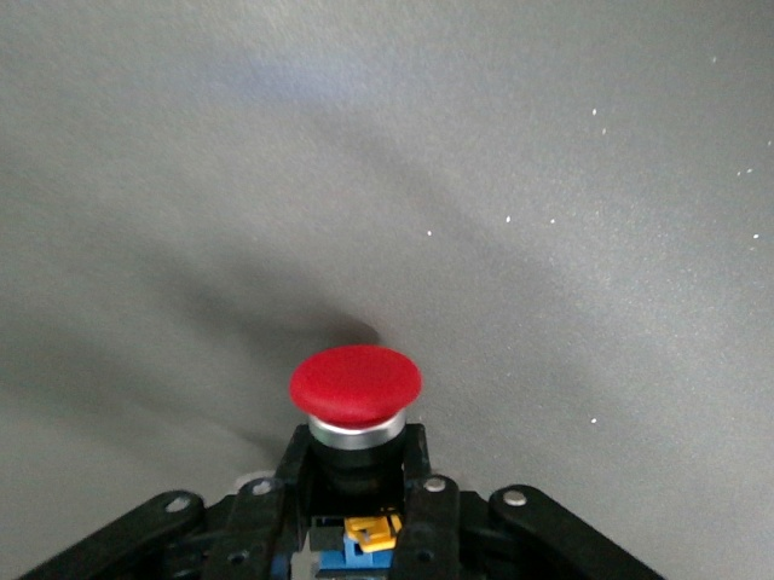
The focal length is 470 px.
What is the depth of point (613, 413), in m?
0.18
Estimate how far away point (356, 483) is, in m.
0.13
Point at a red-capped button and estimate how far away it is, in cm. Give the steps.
Pixel: (356, 384)
Opposite edges: (289, 386), (421, 386)
Span in pixels = 421 − 289 = 132 px
True span ≈ 3.7 cm
Depth = focal length × true span / span in pixels = 470 × 3.7 / 132 = 13.2 cm
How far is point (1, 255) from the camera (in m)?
0.14
